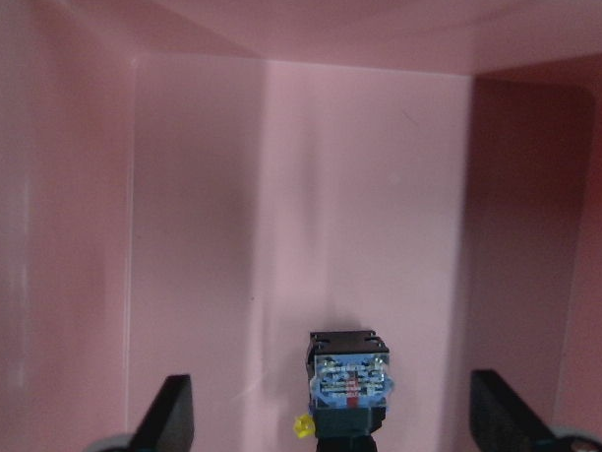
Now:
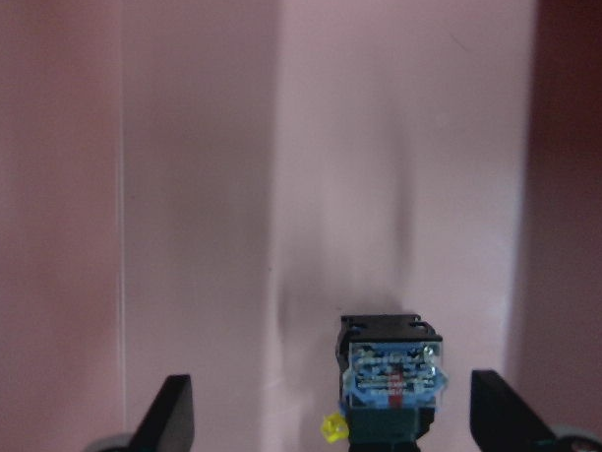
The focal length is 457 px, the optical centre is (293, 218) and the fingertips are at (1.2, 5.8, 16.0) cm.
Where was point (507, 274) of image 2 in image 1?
[446, 297]
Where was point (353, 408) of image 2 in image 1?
[318, 408]
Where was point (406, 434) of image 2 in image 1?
[362, 429]
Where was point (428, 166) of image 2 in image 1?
[383, 214]
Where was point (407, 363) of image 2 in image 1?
[361, 371]
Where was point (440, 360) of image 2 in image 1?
[388, 368]
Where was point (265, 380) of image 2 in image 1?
[247, 387]
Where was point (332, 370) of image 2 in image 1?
[302, 378]
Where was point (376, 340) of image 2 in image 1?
[337, 352]
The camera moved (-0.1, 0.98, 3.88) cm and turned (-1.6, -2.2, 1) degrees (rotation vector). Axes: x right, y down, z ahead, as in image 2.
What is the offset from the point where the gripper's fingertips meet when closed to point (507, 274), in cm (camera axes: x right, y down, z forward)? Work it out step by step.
In image 1: (446, 297)
Lens distortion: small
With the camera's turn undone = (446, 297) rotated by (1.6, 2.2, -1) degrees = (466, 282)
Disparity in x = 466 - 507 = -41 px
Pixels from centre = 466 - 293 = 173 px
Depth = (focal length * move right - pixels from centre * move ahead) / disparity = (457 * (-0.1) - 173 * 3.88) / (-41) = (-45.7 - 671.24) / (-41) = -716.94 / (-41) = 17.5 cm
Right of the camera = (x - centre x) * depth / focal length = (507 - 293) * 17.5 / 457 = 8.2 cm
Down from the camera = (y - centre y) * depth / focal length = (274 - 218) * 17.5 / 457 = 2.1 cm
Offset = (right, down, depth) - fingertips = (8.2, 2.1, 17.5) - (1.2, 5.8, 16.0) = (7.0, -3.7, 1.5) cm
Is that point where the fingertips would close? no
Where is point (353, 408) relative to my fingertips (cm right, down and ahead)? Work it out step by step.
In image 1: (318, 408)
Lens distortion: small
With the camera's turn undone = (318, 408) rotated by (1.6, 2.2, -1) degrees = (338, 393)
Disparity in x = 338 - 353 = -15 px
Pixels from centre = 338 - 293 = 45 px
Depth = (focal length * move right - pixels from centre * move ahead) / disparity = (457 * (-0.1) - 45 * 3.88) / (-15) = (-45.7 - 174.6) / (-15) = -220.3 / (-15) = 14.7 cm
Right of the camera = (x - centre x) * depth / focal length = (353 - 293) * 14.7 / 457 = 1.9 cm
Down from the camera = (y - centre y) * depth / focal length = (408 - 218) * 14.7 / 457 = 6.1 cm
Offset = (right, down, depth) - fingertips = (1.9, 6.1, 14.7) - (1.2, 5.8, 16.0) = (0.7, 0.3, -1.3) cm
Is that point where the fingertips would close? yes
